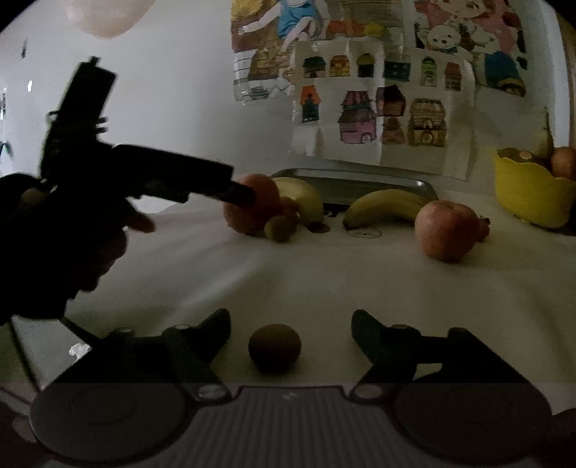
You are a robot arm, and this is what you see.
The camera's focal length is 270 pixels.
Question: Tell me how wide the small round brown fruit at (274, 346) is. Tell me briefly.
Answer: Roughly 30 mm.

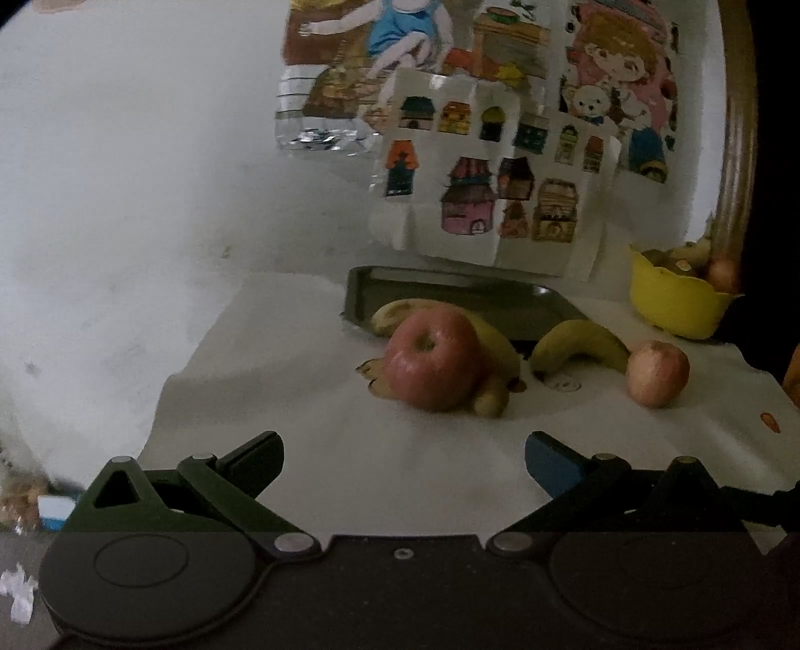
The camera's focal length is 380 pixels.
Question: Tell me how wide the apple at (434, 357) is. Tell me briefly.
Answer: Roughly 64 mm.

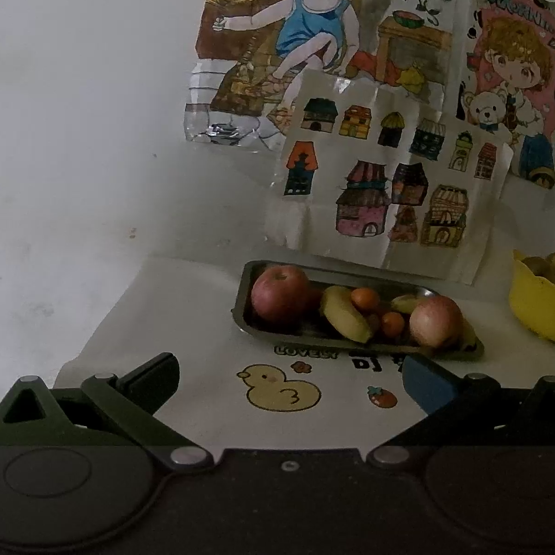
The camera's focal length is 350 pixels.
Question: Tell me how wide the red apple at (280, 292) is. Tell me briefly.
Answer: Roughly 64 mm.

